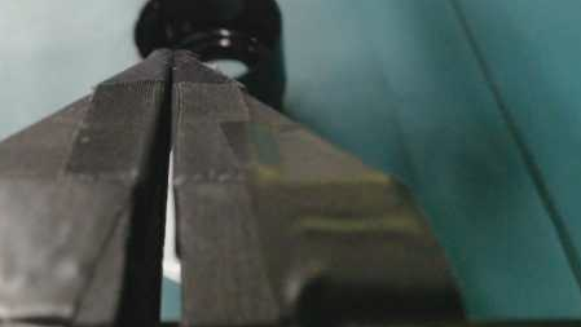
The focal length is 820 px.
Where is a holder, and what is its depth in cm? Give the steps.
Position in the image: (210, 27)
Endpoints: (148, 1), (284, 52)
Apparent span = √((284 − 148)² + (52 − 1)²) = 145 px
Actual span ≈ 7.2 cm
Depth = focal length × actual span ÷ apparent span = 820 × 7.2 ÷ 145 = 40.7 cm
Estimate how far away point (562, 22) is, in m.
0.46
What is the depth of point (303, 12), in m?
0.49
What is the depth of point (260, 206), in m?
0.07
